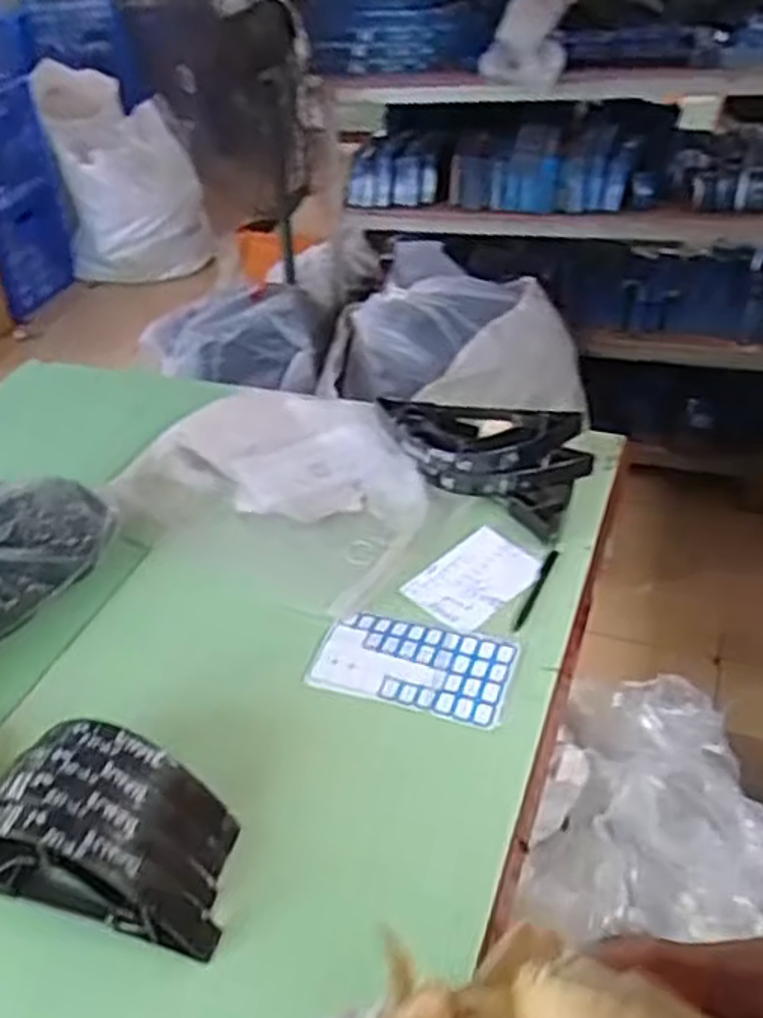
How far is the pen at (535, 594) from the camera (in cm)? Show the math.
Edge pixels: (555, 549), (514, 632)
True size across the view ≈ 10.6 cm
Apparent size = √((555 - 514)² + (632 - 549)²) = 93 px
Focal length ≈ 910 px
Distance from the camera = focal length · true size / apparent size = 910 · 10.6 / 93 = 103.7 cm
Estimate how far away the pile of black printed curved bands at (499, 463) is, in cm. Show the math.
Edge pixels: (379, 399), (569, 502)
True size across the view ≈ 27.8 cm
Apparent size = √((569 - 379)² + (502 - 399)²) = 216 px
Distance from the camera = focal length · true size / apparent size = 910 · 27.8 / 216 = 117.1 cm
